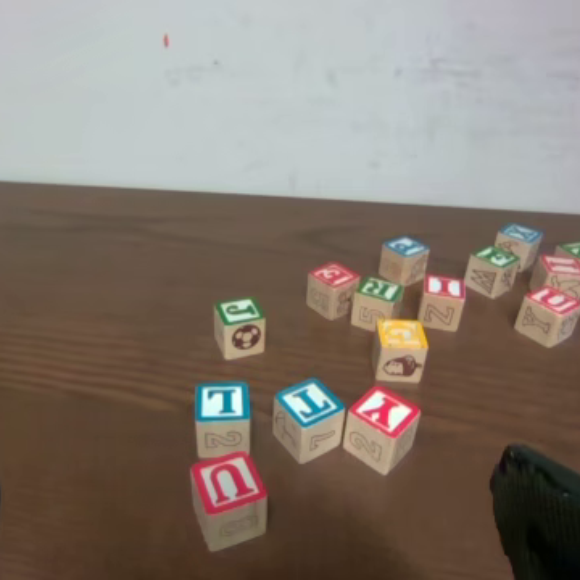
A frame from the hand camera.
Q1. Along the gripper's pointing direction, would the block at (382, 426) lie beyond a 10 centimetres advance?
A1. yes

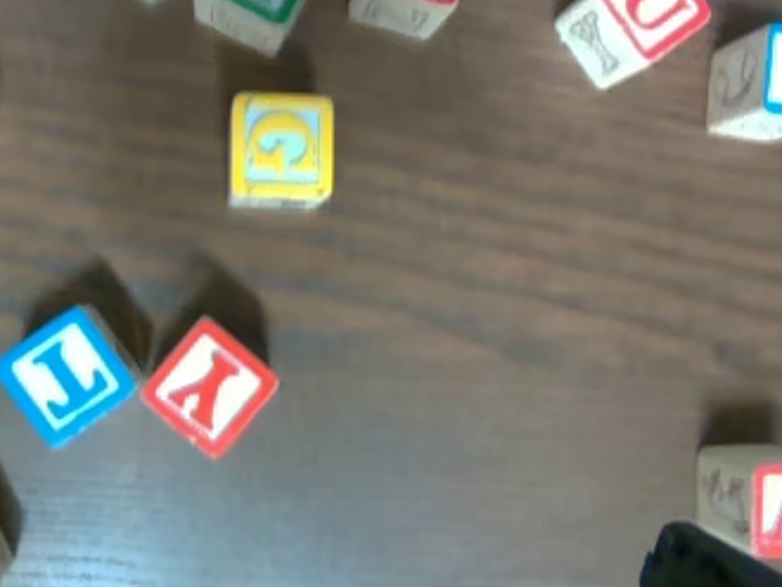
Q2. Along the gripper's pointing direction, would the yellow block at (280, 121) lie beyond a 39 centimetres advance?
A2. no

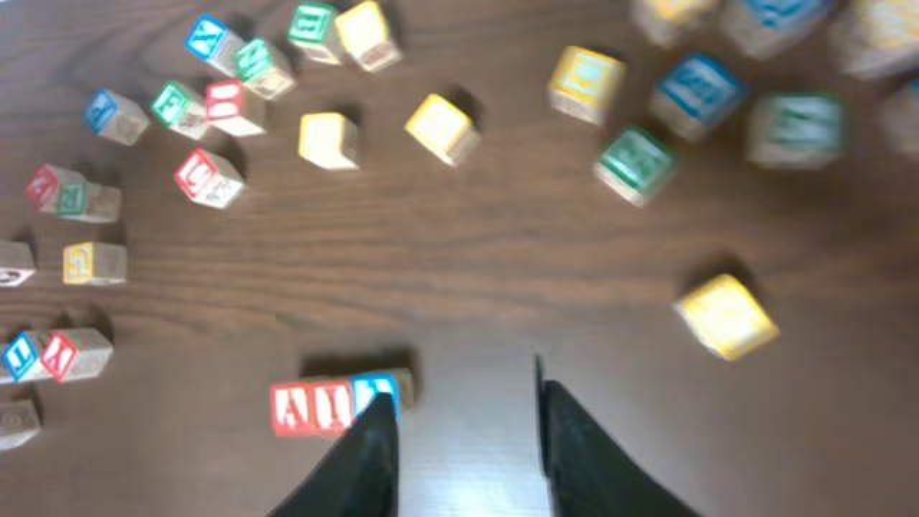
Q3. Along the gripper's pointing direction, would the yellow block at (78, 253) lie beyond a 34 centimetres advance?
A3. no

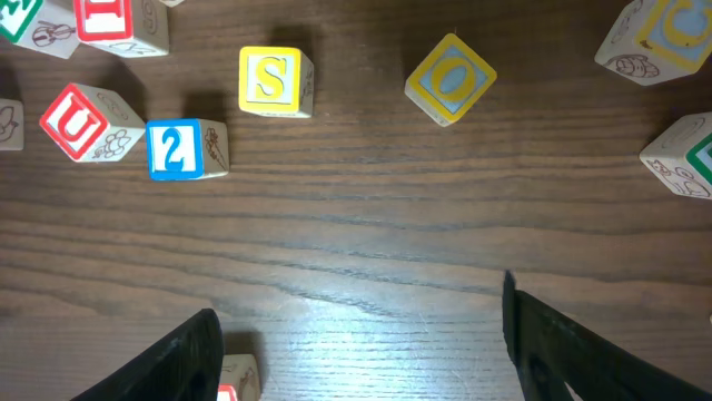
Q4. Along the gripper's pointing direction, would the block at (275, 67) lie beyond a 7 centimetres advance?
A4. yes

